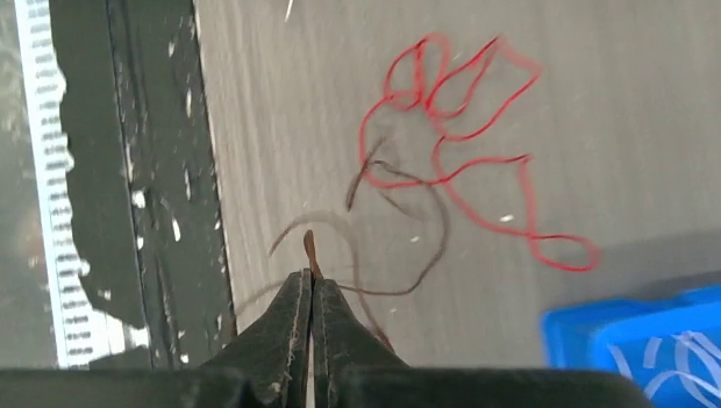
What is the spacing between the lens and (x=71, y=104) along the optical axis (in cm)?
34.3

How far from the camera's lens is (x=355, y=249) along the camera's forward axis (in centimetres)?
34.2

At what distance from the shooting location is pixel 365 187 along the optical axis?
34.4 cm

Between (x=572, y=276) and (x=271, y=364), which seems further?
(x=572, y=276)

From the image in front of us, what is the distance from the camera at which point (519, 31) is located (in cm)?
35.3

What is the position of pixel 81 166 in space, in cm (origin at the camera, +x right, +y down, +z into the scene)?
(-19.6, -2.6, 34.0)

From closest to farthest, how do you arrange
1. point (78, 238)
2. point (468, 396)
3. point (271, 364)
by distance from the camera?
1. point (468, 396)
2. point (271, 364)
3. point (78, 238)

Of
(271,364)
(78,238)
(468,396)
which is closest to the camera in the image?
(468,396)

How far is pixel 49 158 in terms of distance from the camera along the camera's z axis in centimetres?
34.0

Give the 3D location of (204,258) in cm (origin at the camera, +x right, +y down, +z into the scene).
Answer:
(-10.8, 3.8, 33.9)

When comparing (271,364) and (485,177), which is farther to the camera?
(485,177)

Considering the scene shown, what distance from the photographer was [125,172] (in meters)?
0.340

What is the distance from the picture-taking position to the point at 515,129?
0.348 m

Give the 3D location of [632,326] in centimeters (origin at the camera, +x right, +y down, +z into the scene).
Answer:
(13.4, 6.1, 25.6)

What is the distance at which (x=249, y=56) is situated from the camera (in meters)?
0.350

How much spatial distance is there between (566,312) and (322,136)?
0.646ft

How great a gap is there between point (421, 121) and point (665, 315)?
18.1 cm

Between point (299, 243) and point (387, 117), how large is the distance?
0.104m

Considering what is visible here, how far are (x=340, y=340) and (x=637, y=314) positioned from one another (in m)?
0.227

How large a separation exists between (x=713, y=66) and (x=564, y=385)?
39.8cm

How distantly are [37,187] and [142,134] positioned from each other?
0.085 m

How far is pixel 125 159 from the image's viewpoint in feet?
1.121

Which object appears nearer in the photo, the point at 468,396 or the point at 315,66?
the point at 468,396
